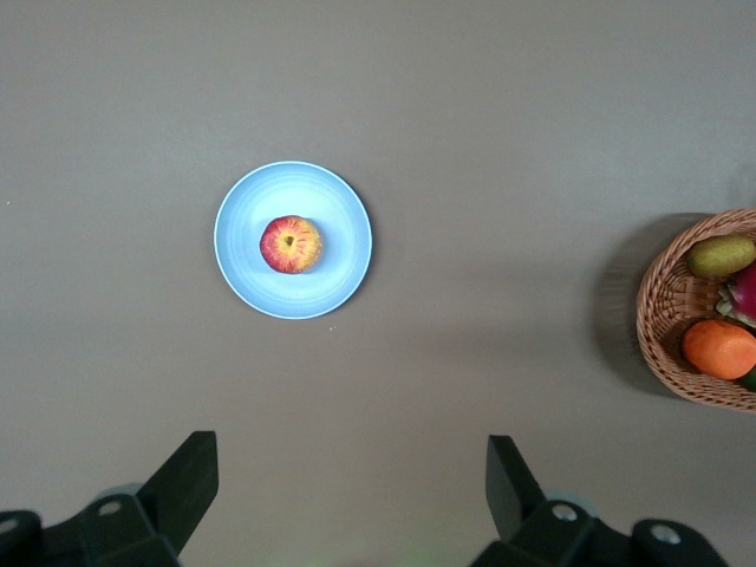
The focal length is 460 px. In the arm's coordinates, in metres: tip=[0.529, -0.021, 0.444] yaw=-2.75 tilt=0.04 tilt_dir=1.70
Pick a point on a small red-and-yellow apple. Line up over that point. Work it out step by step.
Small red-and-yellow apple: at (289, 242)
Spot straight below the gripper: (378, 291)
Gap right in the picture ≈ -0.100 m
Gap up in the picture ≈ 0.069 m
Picture right, in the arm's axes = (cos(yaw), sin(yaw)) = (cos(-2.75), sin(-2.75)) = (-0.924, -0.382)
Picture up, in the arm's axes = (-sin(yaw), cos(yaw)) = (0.382, -0.924)
Move = gap right × picture right + gap up × picture up = -0.100 × (-0.924, -0.382) + 0.069 × (0.382, -0.924) = (0.119, -0.026) m
Target = tip + move = (0.529, -0.021) + (0.119, -0.026) = (0.648, -0.047) m
Distance to move = √(0.119² + (-0.026)²) = 0.122 m
Lined up before moving (within 0.02 m)? 0.122 ≥ 0.02, so no
